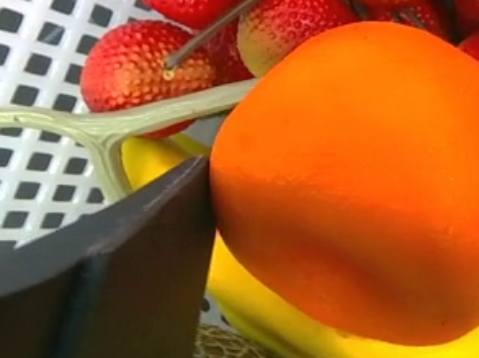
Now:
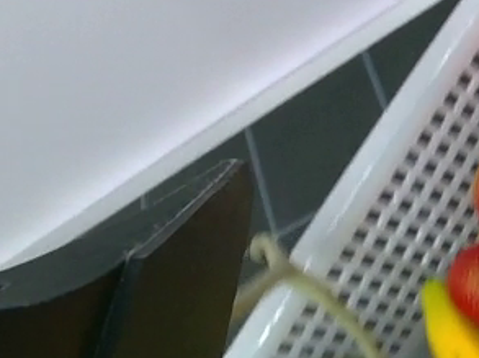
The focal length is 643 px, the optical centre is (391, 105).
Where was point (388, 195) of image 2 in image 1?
[15, 18]
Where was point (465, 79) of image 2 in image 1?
out of view
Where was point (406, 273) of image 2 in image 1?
hidden
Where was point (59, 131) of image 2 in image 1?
out of view
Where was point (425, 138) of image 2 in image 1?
out of view
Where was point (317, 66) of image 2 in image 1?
out of view
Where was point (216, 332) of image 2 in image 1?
on the gripper
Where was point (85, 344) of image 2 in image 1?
on the gripper
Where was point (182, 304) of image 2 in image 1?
on the gripper
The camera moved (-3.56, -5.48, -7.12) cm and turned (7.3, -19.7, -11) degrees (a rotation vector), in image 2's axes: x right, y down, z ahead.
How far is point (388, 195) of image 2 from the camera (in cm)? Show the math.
Match in image 1: (15, 18)
Lens distortion: small
With the camera's turn undone = (15, 18) rotated by (-7.3, 19.7, 11) degrees = (285, 65)
Parallax in y = 65 - 195 = -130 px
Pixels from centre = 65 - 105 = -40 px
Depth = (focal length * move down - pixels from centre * move ahead) / parallax = (643 * (-5.48) - (-40) * (-7.12)) / (-130) = (-3523.64 - 284.8) / (-130) = -3808.44 / (-130) = 29.3 cm
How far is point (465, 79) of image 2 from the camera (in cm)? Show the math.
Match in image 1: out of view, so can't triangulate
Depth: about 28.6 cm
